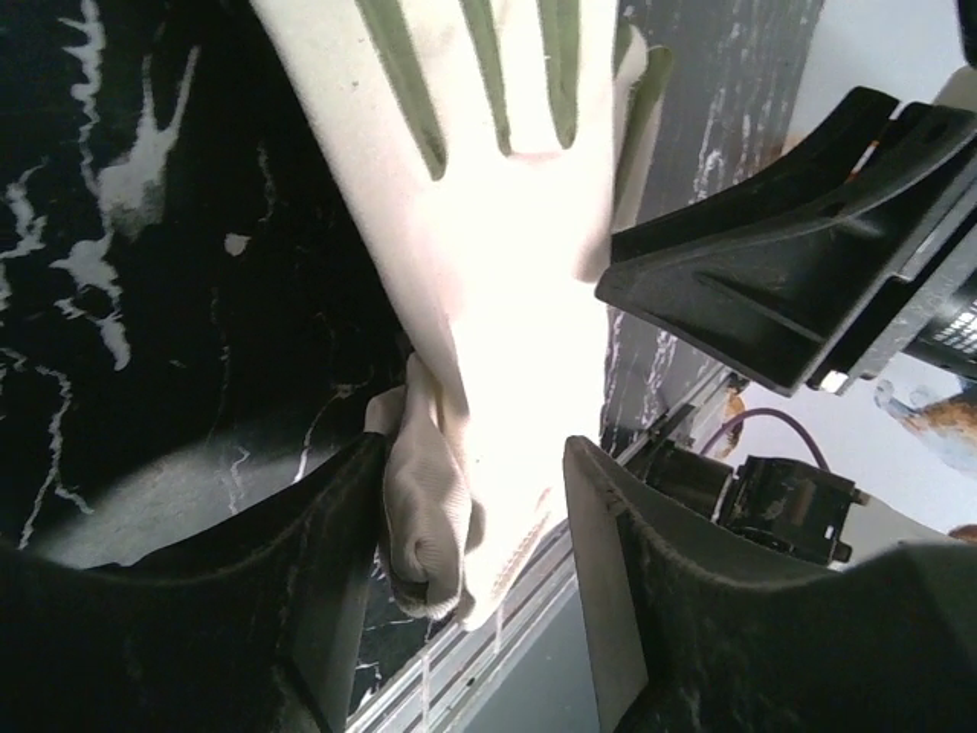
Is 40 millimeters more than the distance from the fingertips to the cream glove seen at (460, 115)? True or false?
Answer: false
